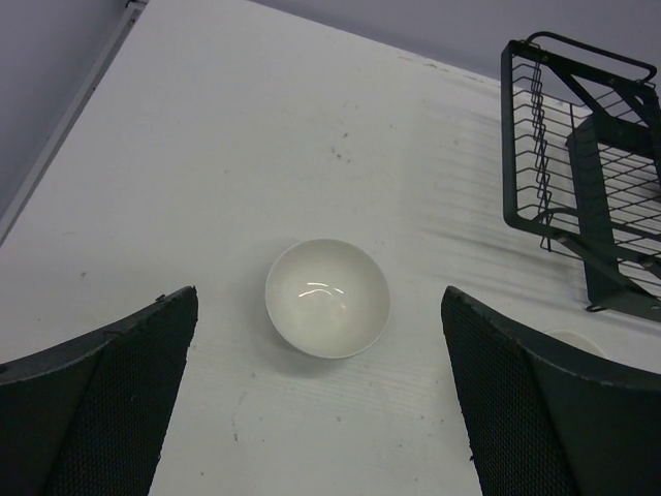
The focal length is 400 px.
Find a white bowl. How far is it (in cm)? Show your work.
Position in the image: (326, 288)
Endpoints: (265, 298), (389, 298)
Size in the image = 389 - 265 = 124 px
Actual size: about 12.3 cm
Distance from the camera = focal length * actual size / size in the image = 400 * 12.3 / 124 = 39.7 cm
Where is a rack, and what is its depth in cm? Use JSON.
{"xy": [581, 123], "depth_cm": 57.4}
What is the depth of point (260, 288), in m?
0.423
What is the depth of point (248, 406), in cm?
37.3
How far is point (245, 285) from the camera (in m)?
0.421
